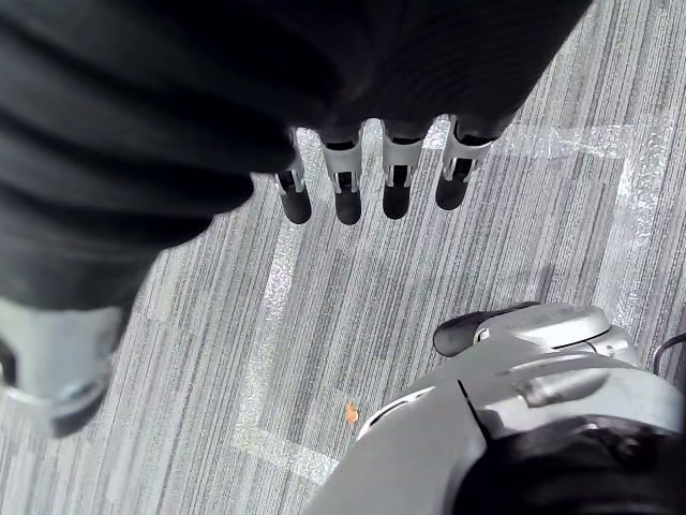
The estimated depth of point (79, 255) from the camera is 66 mm.
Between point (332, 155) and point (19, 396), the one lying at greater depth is point (332, 155).
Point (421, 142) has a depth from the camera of 134 mm.
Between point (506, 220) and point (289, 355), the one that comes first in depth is point (506, 220).
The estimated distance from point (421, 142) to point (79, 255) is 122 mm.
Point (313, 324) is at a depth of 637 mm.
